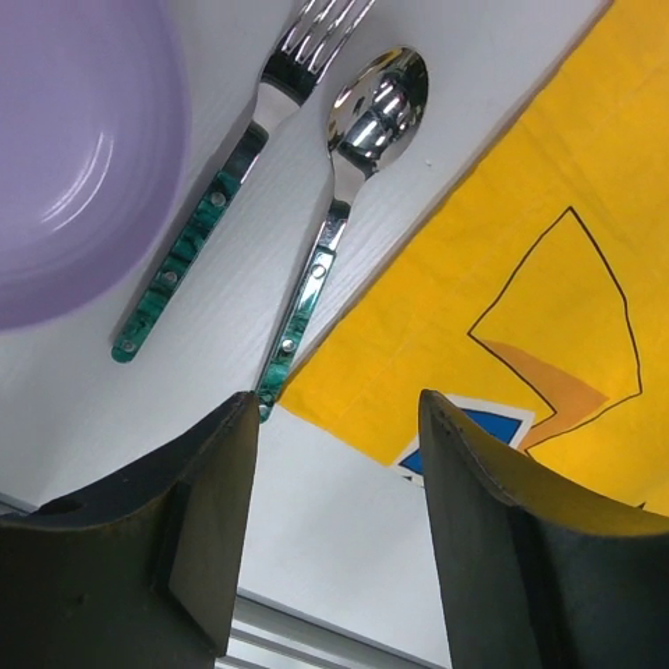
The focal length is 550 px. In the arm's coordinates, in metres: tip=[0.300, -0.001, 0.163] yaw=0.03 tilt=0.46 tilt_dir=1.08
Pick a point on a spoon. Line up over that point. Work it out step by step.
Spoon: pixel (377, 112)
Spot straight below the gripper: (270, 244)
Offset right in the picture ~ 0.049 m
Offset up in the picture ~ 0.063 m
Picture right, in the arm's axes = (cos(yaw), sin(yaw)) = (cos(0.03), sin(0.03)) = (1.000, 0.030)
Picture up, in the arm's axes = (-sin(yaw), cos(yaw)) = (-0.030, 1.000)
Move = offset right * picture right + offset up * picture up = 0.049 * (1.000, 0.030) + 0.063 * (-0.030, 1.000) = (0.047, 0.064) m
Goal = tip + move = (0.300, -0.001) + (0.047, 0.064) = (0.347, 0.063) m
Distance to move = sqrt(0.047**2 + 0.064**2) = 0.079 m
Lined up before the move (within 0.02 m)? 0.079 >= 0.02, so no
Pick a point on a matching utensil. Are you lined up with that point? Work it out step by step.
Matching utensil: pixel (324, 24)
Spot straight below the gripper: (270, 244)
Offset right in the picture ~ 0.029 m
Offset up in the picture ~ 0.097 m
Picture right, in the arm's axes = (cos(yaw), sin(yaw)) = (cos(0.03), sin(0.03)) = (1.000, 0.030)
Picture up, in the arm's axes = (-sin(yaw), cos(yaw)) = (-0.030, 1.000)
Move = offset right * picture right + offset up * picture up = 0.029 * (1.000, 0.030) + 0.097 * (-0.030, 1.000) = (0.026, 0.098) m
Goal = tip + move = (0.300, -0.001) + (0.026, 0.098) = (0.326, 0.097) m
Distance to move = sqrt(0.026**2 + 0.098**2) = 0.101 m
Lined up (within 0.02 m)? 0.101 >= 0.02, so no
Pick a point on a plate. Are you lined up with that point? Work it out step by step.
Plate: pixel (36, 117)
Spot straight below the gripper: (270, 244)
Offset right in the picture ~ -0.095 m
Offset up in the picture ~ 0.064 m
Picture right, in the arm's axes = (cos(yaw), sin(yaw)) = (cos(0.03), sin(0.03)) = (1.000, 0.030)
Picture up, in the arm's axes = (-sin(yaw), cos(yaw)) = (-0.030, 1.000)
Move = offset right * picture right + offset up * picture up = -0.095 * (1.000, 0.030) + 0.064 * (-0.030, 1.000) = (-0.097, 0.061) m
Goal = tip + move = (0.300, -0.001) + (-0.097, 0.061) = (0.203, 0.060) m
Distance to move = sqrt((-0.097)**2 + 0.061**2) = 0.115 m
Lined up (within 0.02 m)? 0.115 >= 0.02, so no
